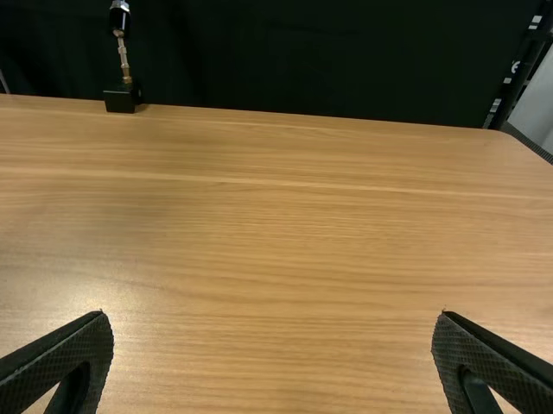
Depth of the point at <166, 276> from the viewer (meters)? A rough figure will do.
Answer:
0.29 meters
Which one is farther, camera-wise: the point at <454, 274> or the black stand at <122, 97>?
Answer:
the black stand at <122, 97>
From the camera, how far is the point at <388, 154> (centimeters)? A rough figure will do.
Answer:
51 centimeters
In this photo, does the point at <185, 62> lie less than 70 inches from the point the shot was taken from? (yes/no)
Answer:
yes
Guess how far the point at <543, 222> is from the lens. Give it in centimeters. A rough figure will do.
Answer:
40 centimeters
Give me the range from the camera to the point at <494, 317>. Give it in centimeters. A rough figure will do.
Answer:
28 centimeters
